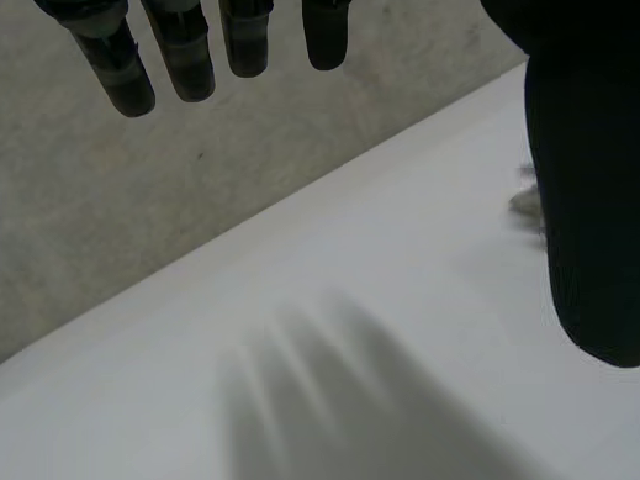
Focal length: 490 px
Can you tell how far the surface at (232,162) is from the camera? -> ~0.628 metres.
closer to camera: the surface at (336,170) or the surface at (283,457)? -> The surface at (283,457).
Q: distance between the surface at (65,348) and the surface at (283,457)? -> ~0.381 metres.
How far is the surface at (28,327) to the surface at (5,436)? -> ~0.228 metres.
Distance of the surface at (28,327) from the lens? -> ~0.596 metres.
